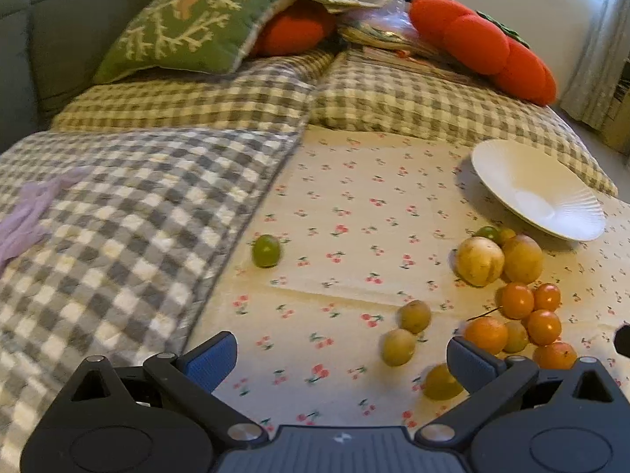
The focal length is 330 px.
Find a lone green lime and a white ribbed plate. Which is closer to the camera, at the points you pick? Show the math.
Lone green lime: at (266, 251), depth ≈ 28.9 cm
White ribbed plate: at (541, 189), depth ≈ 41.6 cm
Comparison: 28.9 < 41.6
Closer to the camera: lone green lime
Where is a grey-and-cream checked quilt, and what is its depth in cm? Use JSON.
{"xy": [132, 233], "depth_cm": 22.9}
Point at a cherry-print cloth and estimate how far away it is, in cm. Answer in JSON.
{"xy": [352, 225], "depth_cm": 34.7}
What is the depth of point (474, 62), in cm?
48.7
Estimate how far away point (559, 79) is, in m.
1.79
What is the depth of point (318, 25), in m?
0.54
